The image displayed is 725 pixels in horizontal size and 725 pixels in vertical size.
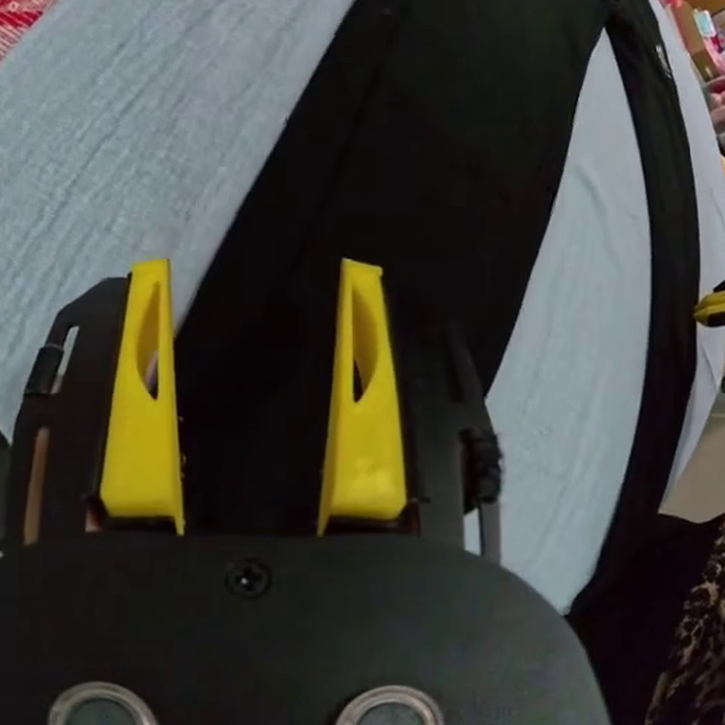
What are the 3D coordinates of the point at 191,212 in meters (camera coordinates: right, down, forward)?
(-0.076, -0.067, 0.156)

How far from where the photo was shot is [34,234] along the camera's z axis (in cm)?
12.3

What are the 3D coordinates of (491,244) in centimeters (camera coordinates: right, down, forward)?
(8.5, -7.0, 24.3)

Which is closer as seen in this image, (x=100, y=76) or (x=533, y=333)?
(x=100, y=76)

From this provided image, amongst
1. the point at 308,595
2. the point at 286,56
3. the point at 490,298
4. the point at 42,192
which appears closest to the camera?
the point at 308,595

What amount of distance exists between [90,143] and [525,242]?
270 millimetres

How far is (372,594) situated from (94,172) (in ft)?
0.603

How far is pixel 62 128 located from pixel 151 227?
0.068 metres

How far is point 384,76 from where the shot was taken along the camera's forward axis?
0.196 meters

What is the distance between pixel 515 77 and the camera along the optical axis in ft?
0.821

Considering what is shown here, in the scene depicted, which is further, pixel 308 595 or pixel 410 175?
pixel 410 175

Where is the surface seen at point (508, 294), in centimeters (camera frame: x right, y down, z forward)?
(9.7, -4.0, 25.3)

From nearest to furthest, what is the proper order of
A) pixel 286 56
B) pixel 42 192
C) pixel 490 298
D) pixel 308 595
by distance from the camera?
pixel 308 595, pixel 42 192, pixel 286 56, pixel 490 298

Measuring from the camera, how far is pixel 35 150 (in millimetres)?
116

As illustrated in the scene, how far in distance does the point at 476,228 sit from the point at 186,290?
17.5 cm

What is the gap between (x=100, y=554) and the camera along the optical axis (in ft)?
0.154

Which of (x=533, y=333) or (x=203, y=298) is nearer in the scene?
(x=203, y=298)

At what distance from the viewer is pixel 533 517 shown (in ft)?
0.979

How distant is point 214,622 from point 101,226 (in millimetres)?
161

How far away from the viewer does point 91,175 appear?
13.1 cm

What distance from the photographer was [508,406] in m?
0.263

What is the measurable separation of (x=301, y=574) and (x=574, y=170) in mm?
348

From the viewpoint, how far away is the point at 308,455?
7.66 inches
